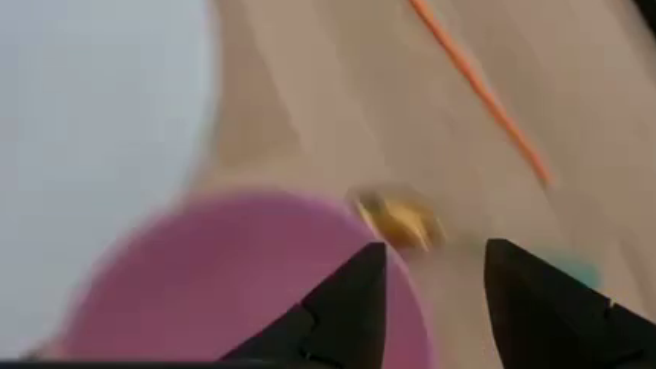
- What's the camera depth reading for the spot located at <397, 217>? Measure in centimetres. Round it.
= 29
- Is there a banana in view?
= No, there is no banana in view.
- How far is pixel <484, 93> from where the picture was taken? Measure in centimetres. Round it.
= 33
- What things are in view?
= Pink round item, white round item, thin orange stick, small shiny gold item, teal item, black gripper fingers
- How far is pixel <194, 160> from me, looking through this camera? Measure in centimetres. Round it.
= 29
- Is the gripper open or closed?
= Open
- distance from camera to pixel <600, 16>? Measure in centimetres. Round it.
= 36
